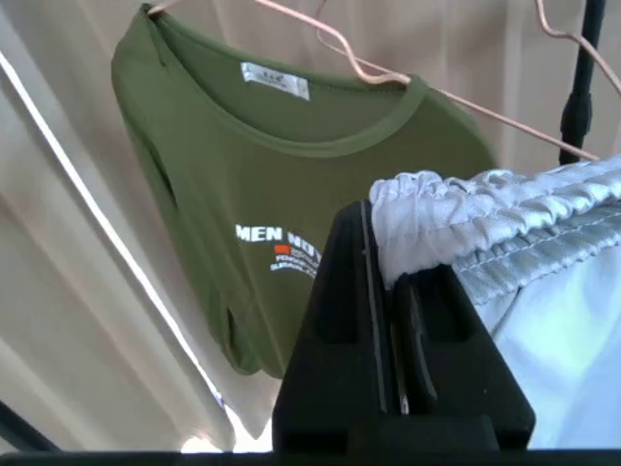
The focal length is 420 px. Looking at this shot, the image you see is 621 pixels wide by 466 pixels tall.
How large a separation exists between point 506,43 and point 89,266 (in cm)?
74.2

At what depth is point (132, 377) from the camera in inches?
32.69

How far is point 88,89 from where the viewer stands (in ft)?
1.715

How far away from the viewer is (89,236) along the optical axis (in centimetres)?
62.3

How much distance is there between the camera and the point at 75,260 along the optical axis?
0.648 meters

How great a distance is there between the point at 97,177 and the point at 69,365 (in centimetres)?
38.4

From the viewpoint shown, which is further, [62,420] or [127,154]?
[62,420]

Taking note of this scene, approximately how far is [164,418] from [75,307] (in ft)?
1.171

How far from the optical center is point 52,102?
1.678 feet

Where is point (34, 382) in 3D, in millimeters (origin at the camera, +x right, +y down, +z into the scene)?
(-473, 257, 751)

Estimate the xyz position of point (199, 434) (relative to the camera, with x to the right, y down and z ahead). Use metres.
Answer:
(-0.249, 0.455, 0.963)

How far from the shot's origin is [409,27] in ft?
1.985

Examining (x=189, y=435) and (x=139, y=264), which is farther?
(x=189, y=435)

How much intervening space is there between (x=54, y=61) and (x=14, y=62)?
3.7 centimetres

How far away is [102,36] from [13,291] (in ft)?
1.337

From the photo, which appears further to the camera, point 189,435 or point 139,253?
point 189,435

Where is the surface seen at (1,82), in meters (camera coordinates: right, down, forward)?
(-0.340, -0.167, 0.487)

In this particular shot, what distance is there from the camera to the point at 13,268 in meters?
0.641

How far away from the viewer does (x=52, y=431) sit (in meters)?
0.842

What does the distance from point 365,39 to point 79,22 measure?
359 millimetres

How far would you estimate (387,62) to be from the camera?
0.628 m
